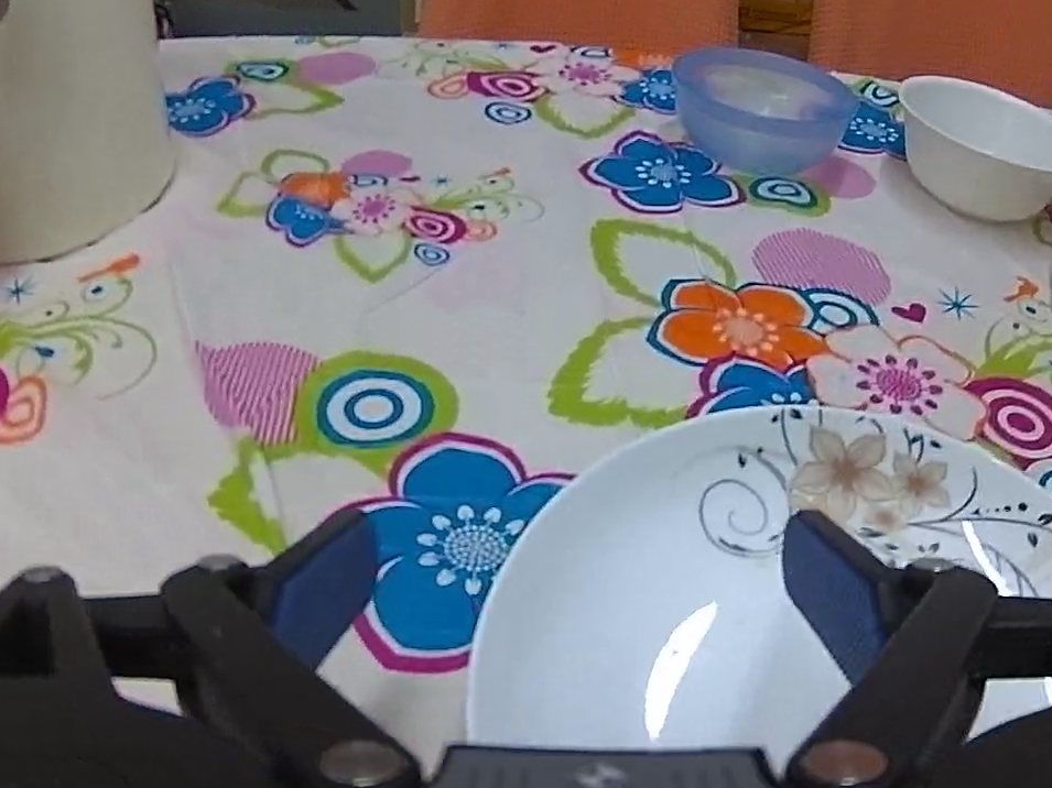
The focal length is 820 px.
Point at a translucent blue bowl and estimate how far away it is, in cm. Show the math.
Position in the image: (780, 137)
Opposite edges: (676, 99), (846, 127)
Size in the image = √((846 - 676)² + (127 - 99)²) = 172 px
True size ≈ 8.7 cm
Depth = focal length × true size / size in the image = 820 × 8.7 / 172 = 41.5 cm
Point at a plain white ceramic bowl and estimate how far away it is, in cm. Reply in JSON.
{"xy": [1000, 161], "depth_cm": 37.4}
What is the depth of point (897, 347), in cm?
32.4
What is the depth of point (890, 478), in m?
0.219
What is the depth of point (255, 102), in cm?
44.2
